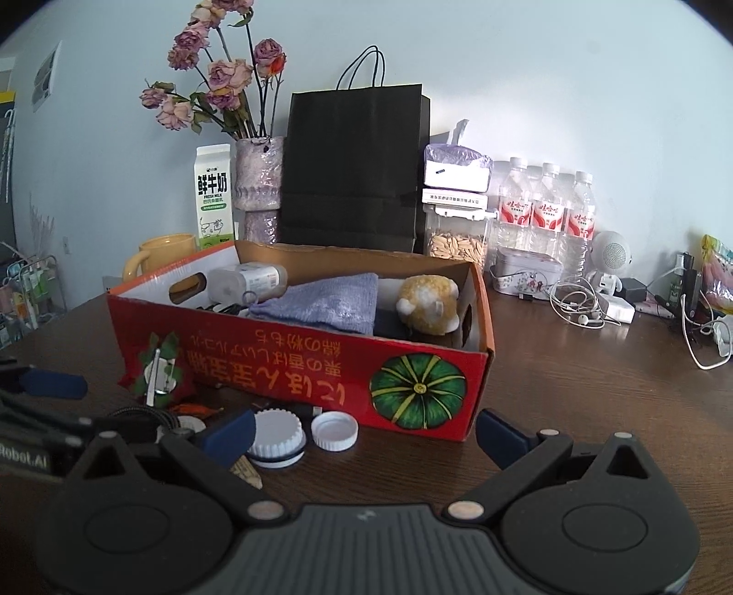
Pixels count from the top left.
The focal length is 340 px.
1. Find the distance between the surface at (x=231, y=219) and the camera. I need it in inches.
Approx. 23.9 in.
2. In this image, is the surface at (x=292, y=494) over 9 in away from the camera? Reply YES or NO.
NO.
3. What depth does the camera see the surface at (x=613, y=143) at, in inches?
Approx. 17.6 in.
4. Compare the depth of the surface at (x=160, y=233) and the surface at (x=244, y=150); which is closer to the camera?
The surface at (x=244, y=150).
5. For the log: distance between the surface at (x=160, y=233) and the surface at (x=231, y=219), in inches?
Approx. 18.1 in.
6. How far is the surface at (x=481, y=379) from me, looking through this camera, in inches?
Approx. 7.7 in.
7. Can you measure the surface at (x=481, y=379) to the surface at (x=436, y=267), in inches?
Approx. 8.8 in.
